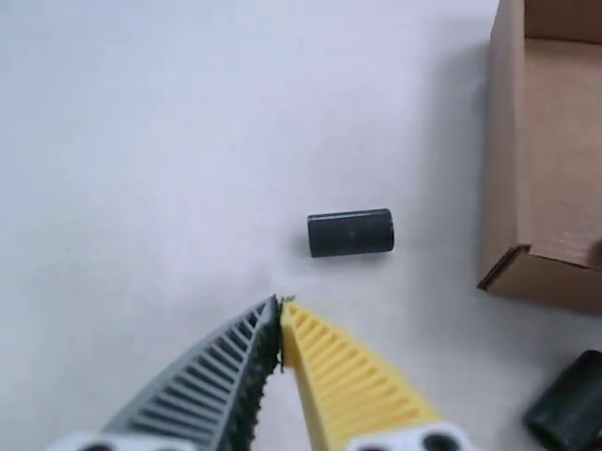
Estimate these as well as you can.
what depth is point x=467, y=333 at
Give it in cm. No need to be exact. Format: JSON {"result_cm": 21}
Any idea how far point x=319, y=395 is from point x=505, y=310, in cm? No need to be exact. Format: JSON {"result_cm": 15}
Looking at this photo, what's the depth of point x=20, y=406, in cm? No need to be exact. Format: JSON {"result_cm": 21}
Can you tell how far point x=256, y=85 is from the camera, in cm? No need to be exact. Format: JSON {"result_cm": 29}
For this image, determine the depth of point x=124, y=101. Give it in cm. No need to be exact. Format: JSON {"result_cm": 30}
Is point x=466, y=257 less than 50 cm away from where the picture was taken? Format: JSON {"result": true}
